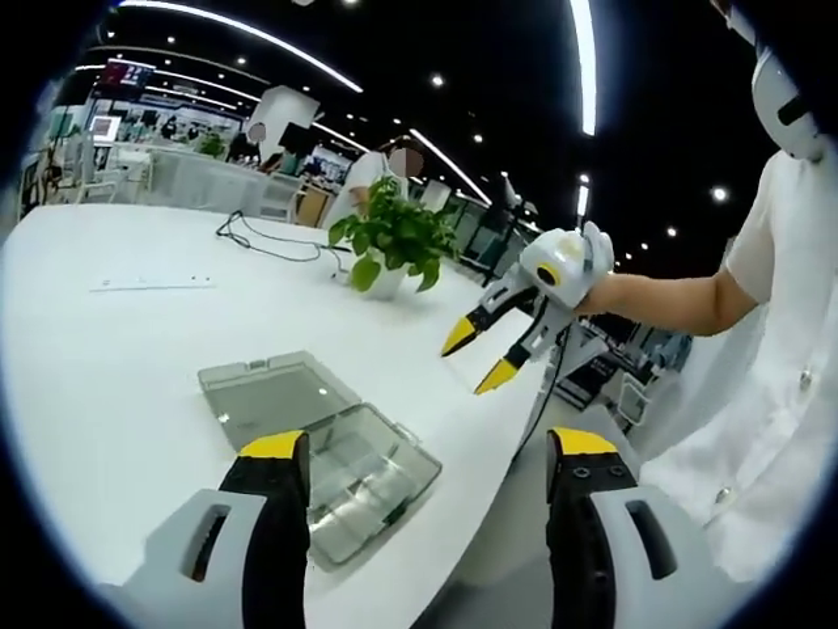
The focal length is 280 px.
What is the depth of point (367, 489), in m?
0.238
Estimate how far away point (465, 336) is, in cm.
28.7
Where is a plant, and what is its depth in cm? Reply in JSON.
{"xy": [411, 235], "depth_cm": 65.4}
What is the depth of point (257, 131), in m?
2.671
